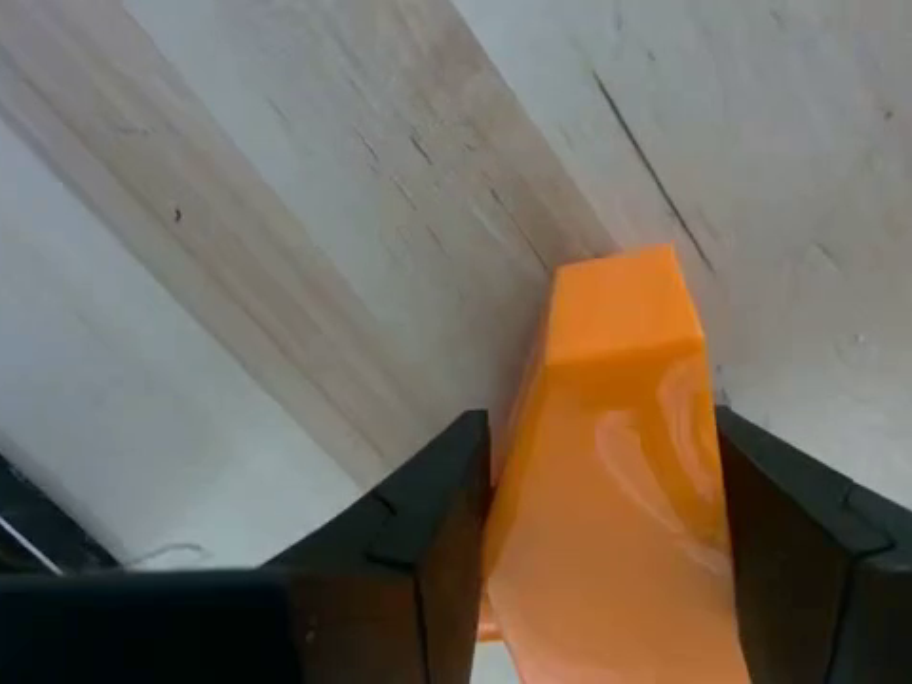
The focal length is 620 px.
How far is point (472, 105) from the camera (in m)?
0.099
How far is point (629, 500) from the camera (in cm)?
8.6
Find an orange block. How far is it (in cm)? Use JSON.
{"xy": [610, 591], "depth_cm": 9.1}
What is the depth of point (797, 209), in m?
0.099
